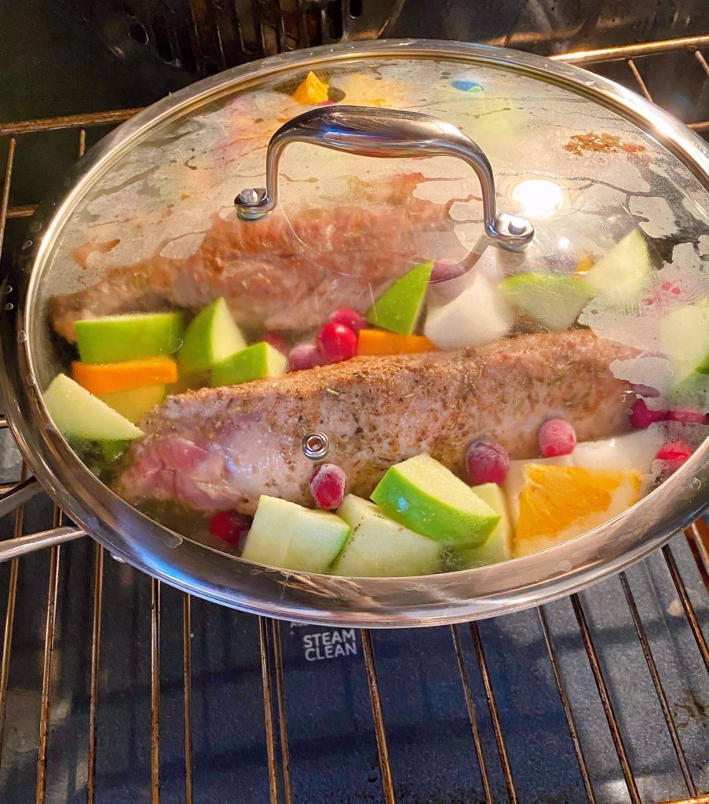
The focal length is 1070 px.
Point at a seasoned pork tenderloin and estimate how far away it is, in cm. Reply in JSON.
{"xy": [373, 418], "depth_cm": 43.1}
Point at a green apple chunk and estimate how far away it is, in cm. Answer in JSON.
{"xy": [434, 502], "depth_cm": 41.3}
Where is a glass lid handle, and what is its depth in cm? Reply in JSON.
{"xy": [389, 144], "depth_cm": 41.5}
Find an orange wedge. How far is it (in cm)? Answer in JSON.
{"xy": [569, 502], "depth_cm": 41.5}
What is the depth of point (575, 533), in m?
0.408
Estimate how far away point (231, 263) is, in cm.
45.9
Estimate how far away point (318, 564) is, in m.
0.407
